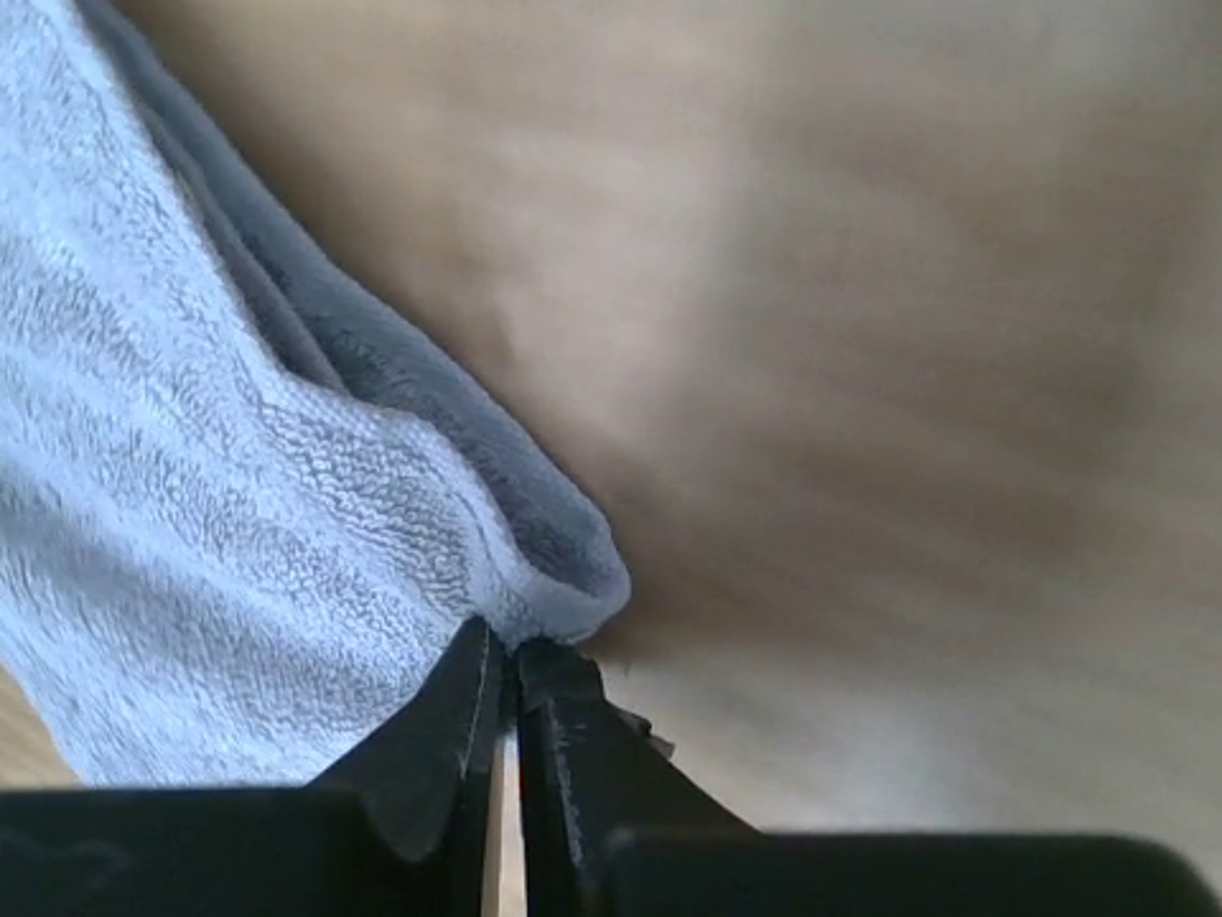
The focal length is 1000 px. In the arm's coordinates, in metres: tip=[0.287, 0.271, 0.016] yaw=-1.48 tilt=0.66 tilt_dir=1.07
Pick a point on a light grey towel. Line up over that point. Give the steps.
Light grey towel: pixel (215, 497)
Spot straight below the gripper: (534, 625)
Error right in the image: about -0.058 m
Error up in the image: about 0.009 m
Image right, in the arm's axes = (cos(yaw), sin(yaw)) = (cos(-1.48), sin(-1.48)) = (0.091, -0.996)
Image up, in the arm's axes = (-sin(yaw), cos(yaw)) = (0.996, 0.091)
Move = error right * image right + error up * image up = -0.058 * (0.091, -0.996) + 0.009 * (0.996, 0.091) = (0.004, 0.059) m
New position = tip + move = (0.287, 0.271) + (0.004, 0.059) = (0.291, 0.330) m
Distance to move = sqrt(0.004^2 + 0.059^2) = 0.059 m
Lined up before the move (within 0.02 m)? 0.059 >= 0.02, so no
